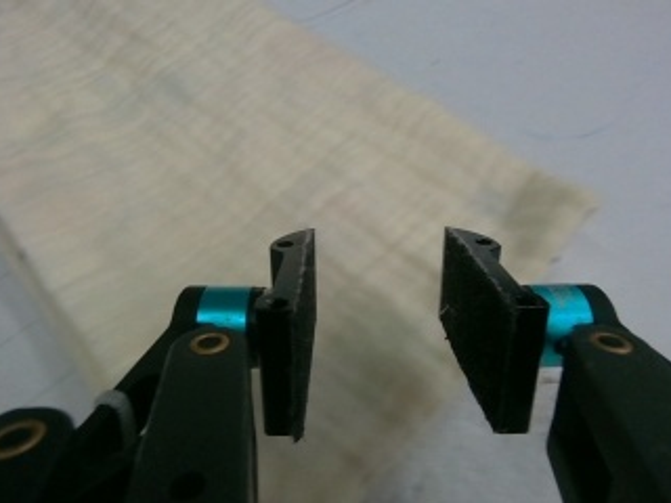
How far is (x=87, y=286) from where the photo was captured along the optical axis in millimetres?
130

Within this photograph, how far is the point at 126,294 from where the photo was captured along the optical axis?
0.424ft

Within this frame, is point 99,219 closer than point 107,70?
Yes

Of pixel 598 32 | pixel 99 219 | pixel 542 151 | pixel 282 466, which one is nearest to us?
pixel 282 466

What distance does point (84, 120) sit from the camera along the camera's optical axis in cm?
16.6

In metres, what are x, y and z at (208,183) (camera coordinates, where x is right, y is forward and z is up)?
(-0.043, 0.154, 0.023)

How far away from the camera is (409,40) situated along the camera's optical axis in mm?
210

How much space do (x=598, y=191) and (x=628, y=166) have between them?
0.85 inches

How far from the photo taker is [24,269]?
0.131 m

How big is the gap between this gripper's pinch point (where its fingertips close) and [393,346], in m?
0.025

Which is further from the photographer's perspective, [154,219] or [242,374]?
[154,219]

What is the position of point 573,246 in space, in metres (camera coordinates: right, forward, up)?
(0.079, 0.152, 0.002)

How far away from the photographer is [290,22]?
0.693ft

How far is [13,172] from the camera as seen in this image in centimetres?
15.0

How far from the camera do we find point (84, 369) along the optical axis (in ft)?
0.384

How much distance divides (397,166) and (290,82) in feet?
0.198

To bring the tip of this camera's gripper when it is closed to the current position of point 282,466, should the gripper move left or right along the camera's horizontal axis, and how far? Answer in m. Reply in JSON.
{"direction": "left", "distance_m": 0.021}

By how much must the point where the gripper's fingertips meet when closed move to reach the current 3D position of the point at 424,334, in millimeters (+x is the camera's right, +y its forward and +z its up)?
(17, 18, -15)

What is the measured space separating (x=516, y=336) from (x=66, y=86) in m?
0.186

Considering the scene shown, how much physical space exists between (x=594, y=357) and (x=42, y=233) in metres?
0.148

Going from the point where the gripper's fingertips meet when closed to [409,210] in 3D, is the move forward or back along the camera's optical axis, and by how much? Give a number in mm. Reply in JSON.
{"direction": "forward", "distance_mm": 42}

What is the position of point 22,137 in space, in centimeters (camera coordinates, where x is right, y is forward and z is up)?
(-11.1, 15.9, 4.1)

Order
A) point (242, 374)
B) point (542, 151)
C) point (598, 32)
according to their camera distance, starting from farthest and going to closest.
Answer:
point (598, 32) > point (542, 151) > point (242, 374)

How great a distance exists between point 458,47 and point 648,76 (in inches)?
3.51

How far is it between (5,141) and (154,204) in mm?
62

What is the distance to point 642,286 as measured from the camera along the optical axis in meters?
0.145

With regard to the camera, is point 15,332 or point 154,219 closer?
point 15,332
